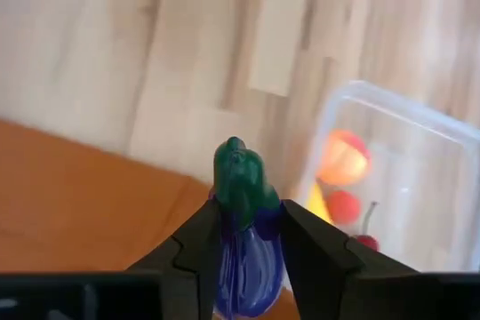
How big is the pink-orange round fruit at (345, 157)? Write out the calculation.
Physical size: about 4.7 cm
Edge pixels: (339, 185), (351, 132)
Apparent size = sqrt((351 - 339)^2 + (185 - 132)^2) = 54 px
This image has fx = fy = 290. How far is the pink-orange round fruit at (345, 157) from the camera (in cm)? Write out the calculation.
Distance = focal length * physical size / apparent size = 290 * 4.7 / 54 = 25.2 cm
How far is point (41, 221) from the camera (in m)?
0.233
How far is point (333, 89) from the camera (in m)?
0.291
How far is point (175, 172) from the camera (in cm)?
25.3
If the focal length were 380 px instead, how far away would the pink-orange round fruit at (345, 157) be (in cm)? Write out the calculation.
Distance = focal length * physical size / apparent size = 380 * 4.7 / 54 = 33.1 cm
